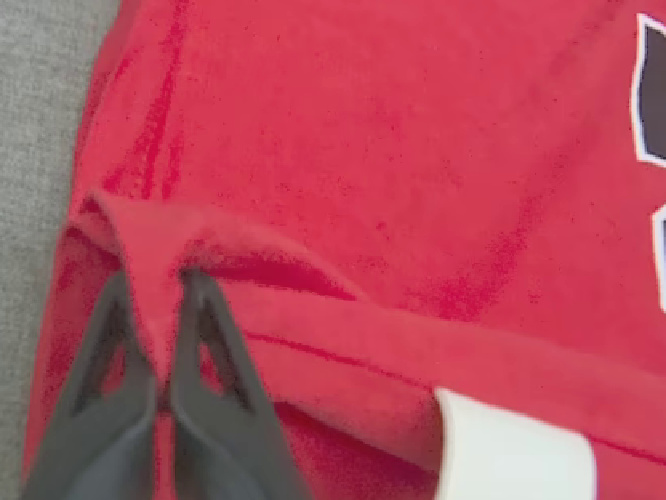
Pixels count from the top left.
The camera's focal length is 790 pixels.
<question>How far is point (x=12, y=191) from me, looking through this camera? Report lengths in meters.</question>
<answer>0.142 m.</answer>
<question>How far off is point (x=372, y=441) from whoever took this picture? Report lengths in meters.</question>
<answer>0.128 m.</answer>
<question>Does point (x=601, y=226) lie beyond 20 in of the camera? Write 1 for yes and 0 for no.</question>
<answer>0</answer>
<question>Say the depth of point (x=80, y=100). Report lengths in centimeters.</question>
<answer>15.6 cm.</answer>
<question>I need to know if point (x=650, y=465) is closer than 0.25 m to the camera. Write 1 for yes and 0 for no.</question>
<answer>1</answer>
